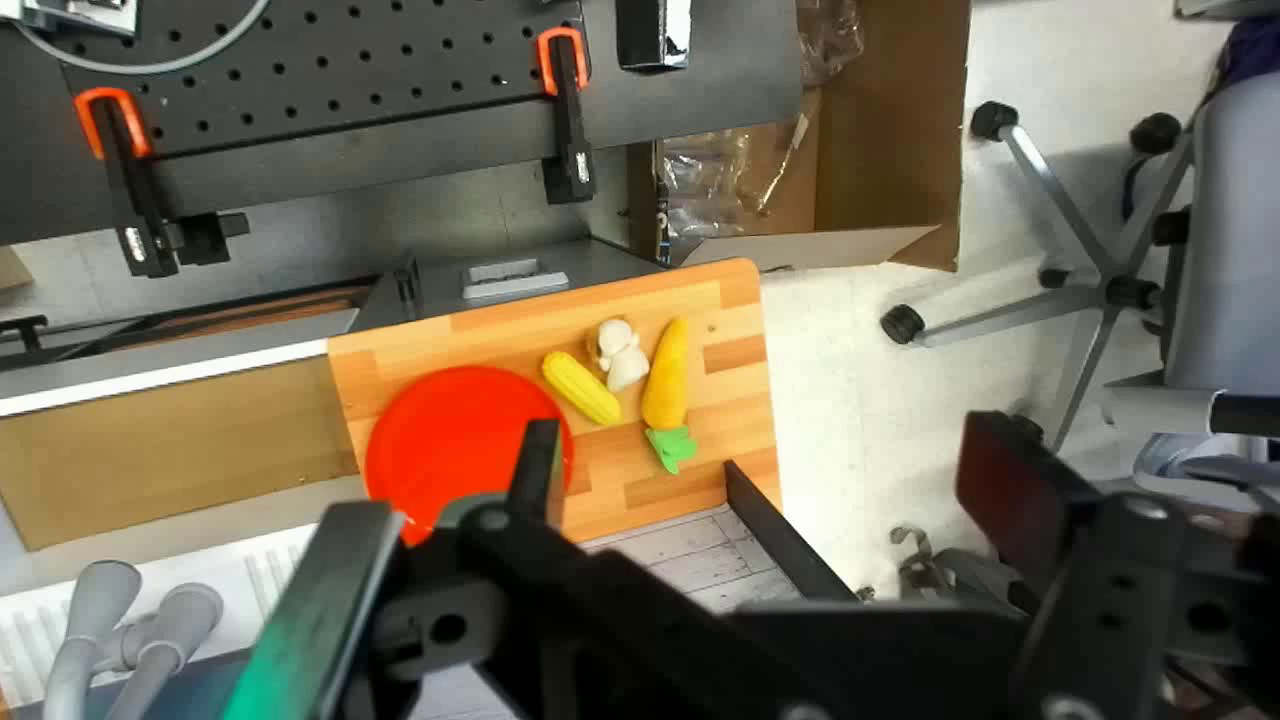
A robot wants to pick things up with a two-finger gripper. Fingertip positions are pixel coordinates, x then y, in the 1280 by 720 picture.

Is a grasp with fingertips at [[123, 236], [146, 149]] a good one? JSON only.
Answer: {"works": false, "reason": "too_narrow"}

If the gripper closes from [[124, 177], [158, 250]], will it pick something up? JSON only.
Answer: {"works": false, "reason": "too_narrow"}

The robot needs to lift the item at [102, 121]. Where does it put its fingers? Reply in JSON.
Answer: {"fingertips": [[98, 194], [174, 186]]}

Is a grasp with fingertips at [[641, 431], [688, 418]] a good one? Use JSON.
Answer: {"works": true}

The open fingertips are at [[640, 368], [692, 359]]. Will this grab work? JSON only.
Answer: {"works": false, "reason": "blocked"}

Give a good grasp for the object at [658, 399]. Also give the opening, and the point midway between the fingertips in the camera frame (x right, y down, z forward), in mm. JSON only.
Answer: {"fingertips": [[631, 408], [690, 397]], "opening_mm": 58, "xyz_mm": [21, 40, 695]}

